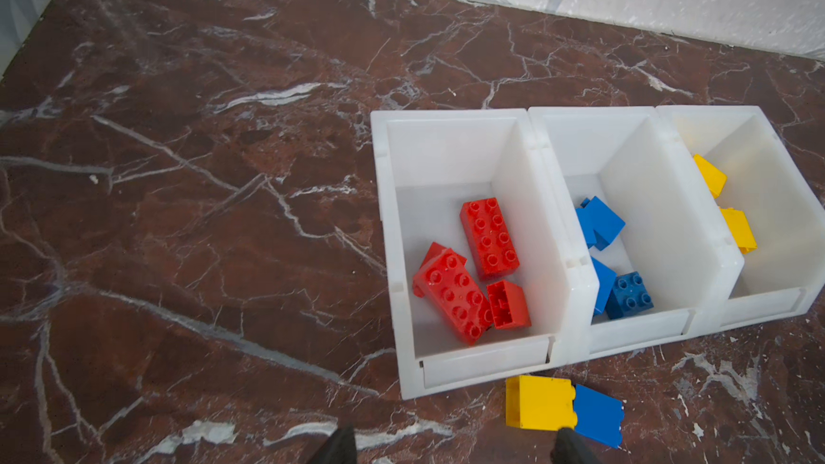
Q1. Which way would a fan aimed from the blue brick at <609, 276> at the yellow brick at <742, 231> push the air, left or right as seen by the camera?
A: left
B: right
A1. B

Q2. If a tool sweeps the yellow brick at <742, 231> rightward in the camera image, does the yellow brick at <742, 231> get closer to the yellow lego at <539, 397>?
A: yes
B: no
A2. B

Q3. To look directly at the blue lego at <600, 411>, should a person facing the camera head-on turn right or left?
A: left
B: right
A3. A

